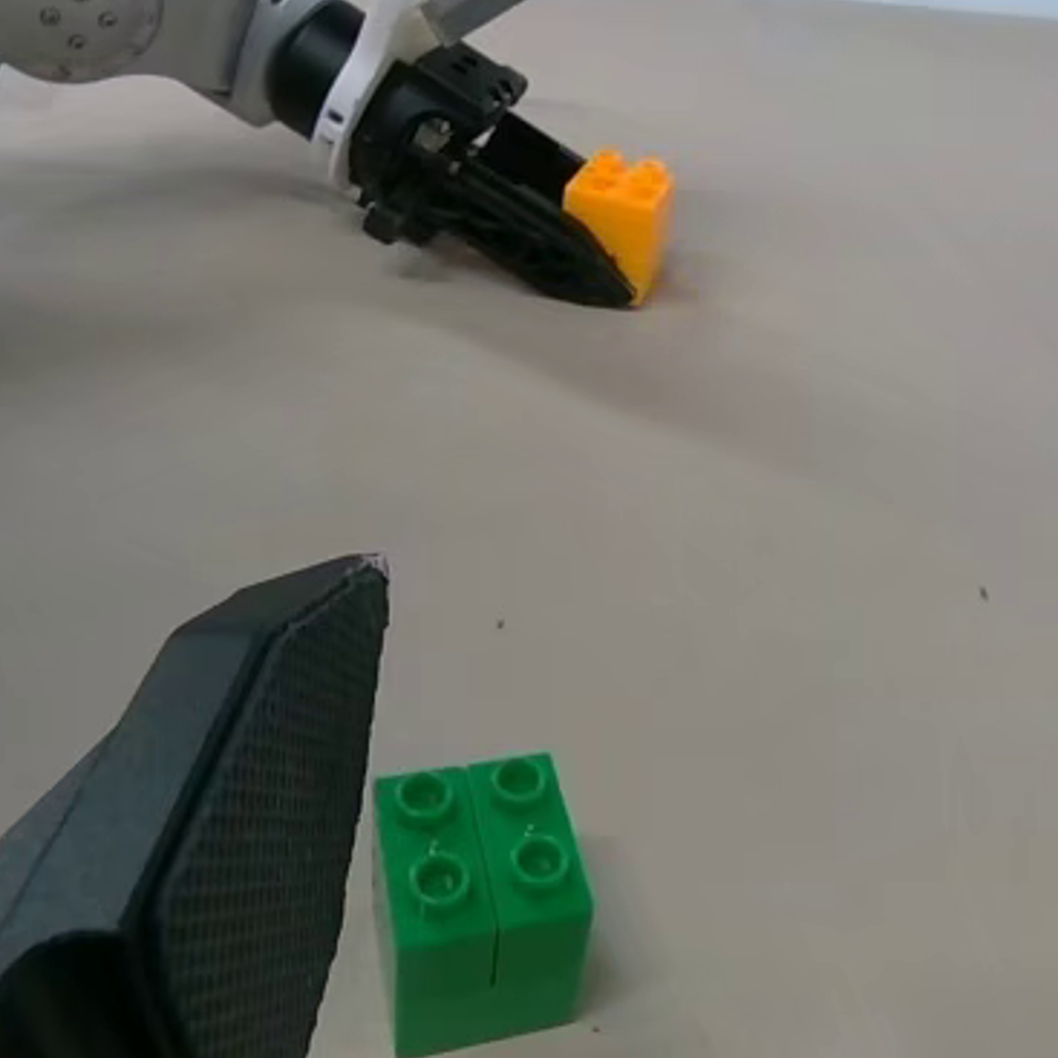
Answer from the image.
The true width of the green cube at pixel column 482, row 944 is 0.030 metres.
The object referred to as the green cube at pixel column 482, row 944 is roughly 0.043 metres long.
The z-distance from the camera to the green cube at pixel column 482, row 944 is 0.167 metres.
